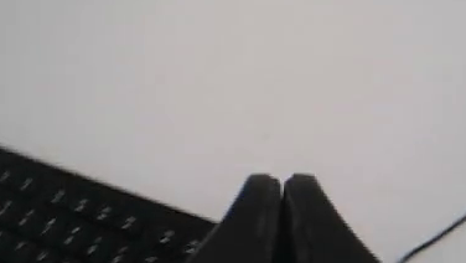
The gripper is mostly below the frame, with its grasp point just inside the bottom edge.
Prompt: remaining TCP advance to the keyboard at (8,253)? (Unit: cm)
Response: 21.9 cm.

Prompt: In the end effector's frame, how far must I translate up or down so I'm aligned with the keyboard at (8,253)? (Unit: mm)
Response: 158 mm down.

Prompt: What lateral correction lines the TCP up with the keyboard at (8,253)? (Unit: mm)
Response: 162 mm to the left.

